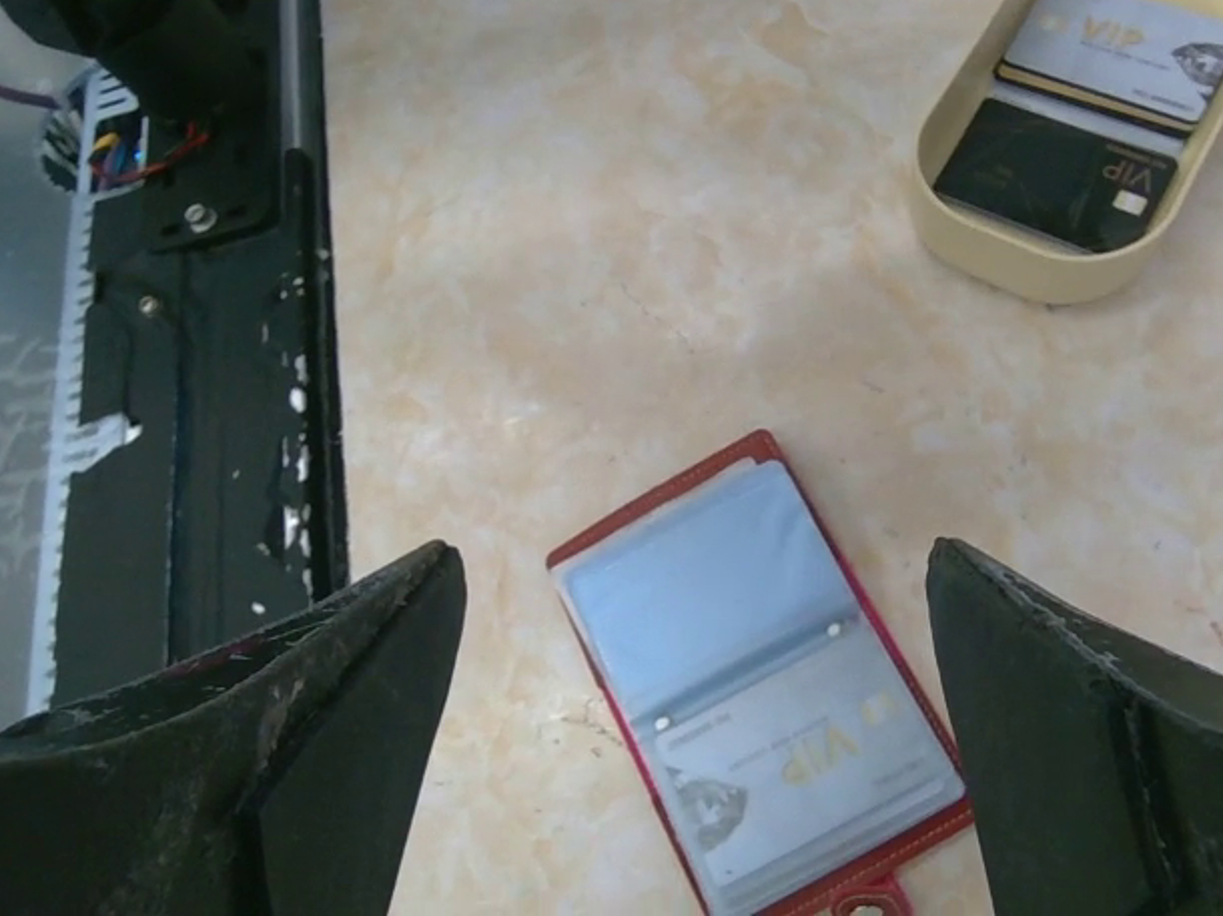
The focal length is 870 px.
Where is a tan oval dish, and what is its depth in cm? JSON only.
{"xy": [1063, 269], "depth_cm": 32.1}
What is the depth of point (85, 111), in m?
0.479
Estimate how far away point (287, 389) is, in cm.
39.6
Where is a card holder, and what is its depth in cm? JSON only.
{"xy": [790, 746], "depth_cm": 29.9}
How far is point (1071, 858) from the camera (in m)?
0.092
